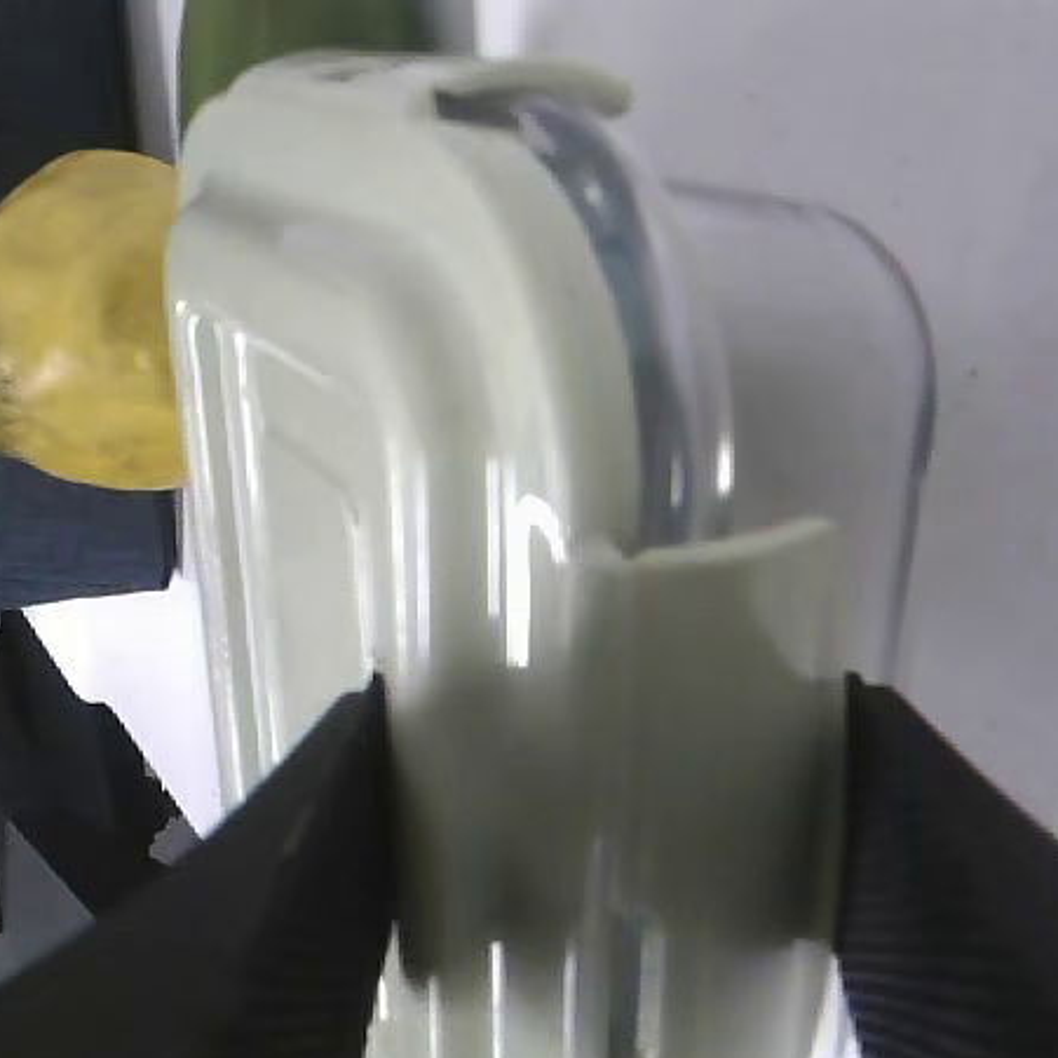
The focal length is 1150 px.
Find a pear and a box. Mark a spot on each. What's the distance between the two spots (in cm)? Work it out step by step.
Pear: at (45, 317), depth ≈ 22.7 cm
Box: at (458, 472), depth ≈ 9.1 cm
Offset across the image ≈ 10.7 cm
Depth offset = 22.7 - 9.1 = 13.6 cm
Total distance = √(offset across the image² + depth offset²) = √(10.7² + 13.6²) = 17.3 cm
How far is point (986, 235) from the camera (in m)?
0.13
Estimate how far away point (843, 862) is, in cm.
10.9
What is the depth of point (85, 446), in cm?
24.3
